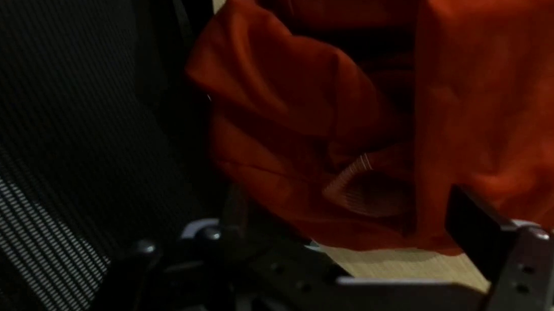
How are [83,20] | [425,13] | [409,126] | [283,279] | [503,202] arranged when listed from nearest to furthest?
[283,279] → [425,13] → [503,202] → [409,126] → [83,20]

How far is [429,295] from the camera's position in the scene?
0.300 ft

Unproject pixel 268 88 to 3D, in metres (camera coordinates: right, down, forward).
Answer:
(-0.008, -0.059, 0.327)

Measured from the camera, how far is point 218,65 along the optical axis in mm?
334

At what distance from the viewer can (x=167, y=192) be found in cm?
42.2

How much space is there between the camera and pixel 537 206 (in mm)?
280

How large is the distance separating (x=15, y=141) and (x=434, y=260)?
17.82 inches

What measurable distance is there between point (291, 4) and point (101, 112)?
0.21 meters

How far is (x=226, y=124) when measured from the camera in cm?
37.4

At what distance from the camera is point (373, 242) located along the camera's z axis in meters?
0.39

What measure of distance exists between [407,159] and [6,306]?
0.34 meters

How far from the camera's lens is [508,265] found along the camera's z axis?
0.306 ft

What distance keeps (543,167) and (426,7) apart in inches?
5.55

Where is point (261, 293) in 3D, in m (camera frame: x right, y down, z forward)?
(-0.004, 0.033, 0.087)

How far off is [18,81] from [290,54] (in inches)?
8.72

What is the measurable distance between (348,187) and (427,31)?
150mm

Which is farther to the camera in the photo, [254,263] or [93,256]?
[93,256]

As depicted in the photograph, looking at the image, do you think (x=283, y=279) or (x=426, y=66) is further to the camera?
(x=426, y=66)

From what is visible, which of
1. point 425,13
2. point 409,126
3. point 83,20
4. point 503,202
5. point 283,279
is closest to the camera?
point 283,279

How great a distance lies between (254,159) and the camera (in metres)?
0.38

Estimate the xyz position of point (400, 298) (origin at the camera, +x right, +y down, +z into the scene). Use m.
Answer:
(0.030, 0.035, 0.090)

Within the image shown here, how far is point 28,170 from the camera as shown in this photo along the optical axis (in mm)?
302

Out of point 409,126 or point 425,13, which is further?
point 409,126
